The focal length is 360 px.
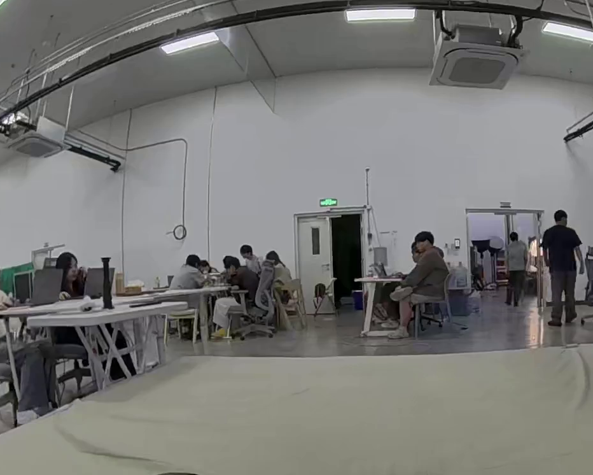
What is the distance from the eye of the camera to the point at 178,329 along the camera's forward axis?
5.147m

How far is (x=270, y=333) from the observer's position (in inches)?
194.73

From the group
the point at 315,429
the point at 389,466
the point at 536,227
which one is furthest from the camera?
the point at 536,227

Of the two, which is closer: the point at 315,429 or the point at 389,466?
the point at 389,466

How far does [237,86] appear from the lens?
26.867 ft

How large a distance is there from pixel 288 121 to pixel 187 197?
2.749 meters

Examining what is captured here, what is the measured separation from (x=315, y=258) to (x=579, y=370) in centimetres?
660.0

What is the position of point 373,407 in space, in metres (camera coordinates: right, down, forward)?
(0.177, 0.413, 0.804)

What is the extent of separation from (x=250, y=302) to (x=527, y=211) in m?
5.691

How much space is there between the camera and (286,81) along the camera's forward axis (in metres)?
7.939

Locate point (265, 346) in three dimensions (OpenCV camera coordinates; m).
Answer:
(-0.406, 1.293, 4.282)

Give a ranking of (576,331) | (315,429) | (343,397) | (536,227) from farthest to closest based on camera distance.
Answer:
1. (536,227)
2. (576,331)
3. (343,397)
4. (315,429)

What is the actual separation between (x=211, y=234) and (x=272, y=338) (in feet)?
12.363

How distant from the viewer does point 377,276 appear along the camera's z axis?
4627 millimetres

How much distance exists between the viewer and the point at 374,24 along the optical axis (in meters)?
6.022

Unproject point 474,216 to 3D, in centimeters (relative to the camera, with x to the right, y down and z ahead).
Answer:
(359.7, -53.2, 684.1)

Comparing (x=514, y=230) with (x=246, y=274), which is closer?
(x=246, y=274)

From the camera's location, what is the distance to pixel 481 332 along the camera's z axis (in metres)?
4.151

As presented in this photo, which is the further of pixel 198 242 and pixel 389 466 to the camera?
pixel 198 242

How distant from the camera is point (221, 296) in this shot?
513.8 cm

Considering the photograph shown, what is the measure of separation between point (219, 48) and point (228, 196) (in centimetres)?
309.9

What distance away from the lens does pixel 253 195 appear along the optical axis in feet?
25.534

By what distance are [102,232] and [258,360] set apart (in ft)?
28.753
